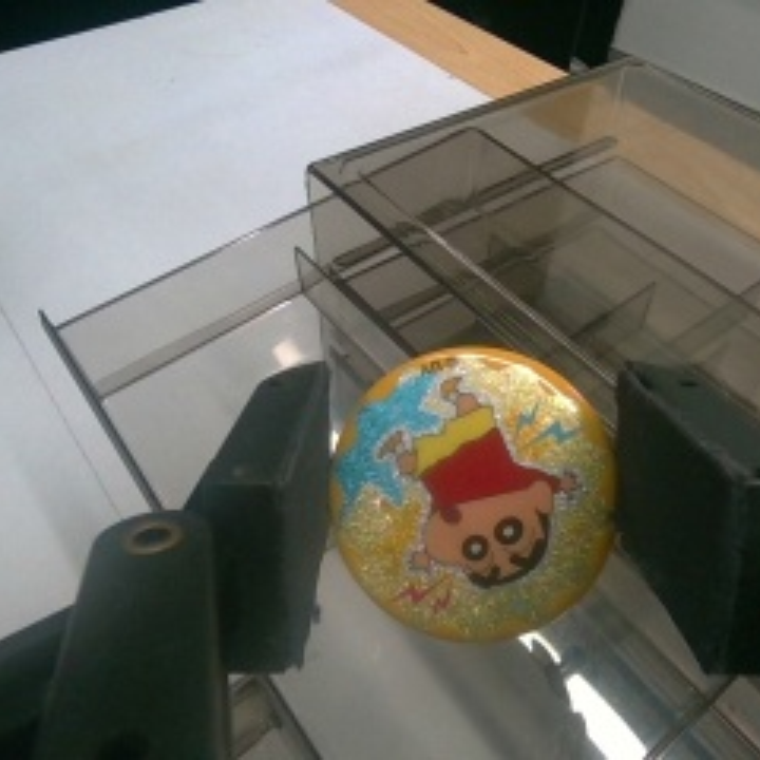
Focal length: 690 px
Prompt: gripper aperture needed for the round badge at x=473, y=470?
Response: 0.037 meters

